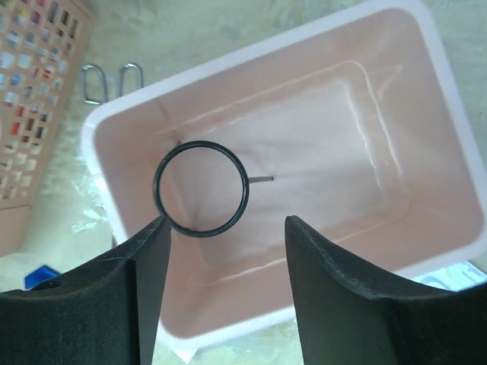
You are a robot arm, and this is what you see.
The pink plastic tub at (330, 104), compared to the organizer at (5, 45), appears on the right side in the image.
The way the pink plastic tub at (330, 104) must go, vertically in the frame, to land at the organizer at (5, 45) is up.
